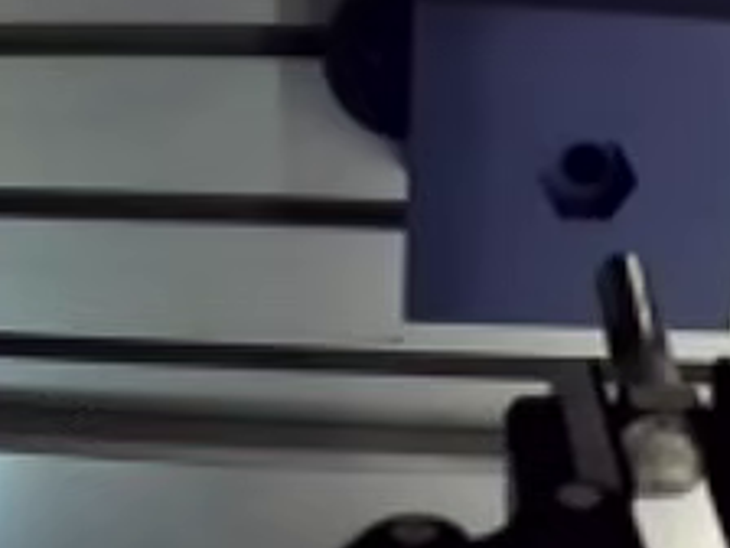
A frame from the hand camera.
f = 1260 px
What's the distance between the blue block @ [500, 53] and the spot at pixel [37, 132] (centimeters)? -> Taking depth into account, the blue block @ [500, 53] and the spot at pixel [37, 132] are 14.9 cm apart.
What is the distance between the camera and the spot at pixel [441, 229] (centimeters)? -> From the lens, the spot at pixel [441, 229] is about 26.2 cm away.
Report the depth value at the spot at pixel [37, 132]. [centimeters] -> The range from the camera to the spot at pixel [37, 132] is 33.4 cm.
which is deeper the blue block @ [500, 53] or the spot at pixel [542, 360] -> Looking at the blue block @ [500, 53] and the spot at pixel [542, 360], the one further back is the spot at pixel [542, 360].
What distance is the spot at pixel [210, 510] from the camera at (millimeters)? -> Along the camera's viewing axis, the spot at pixel [210, 510] is 389 mm out.
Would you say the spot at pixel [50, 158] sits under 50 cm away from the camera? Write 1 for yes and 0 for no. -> 1
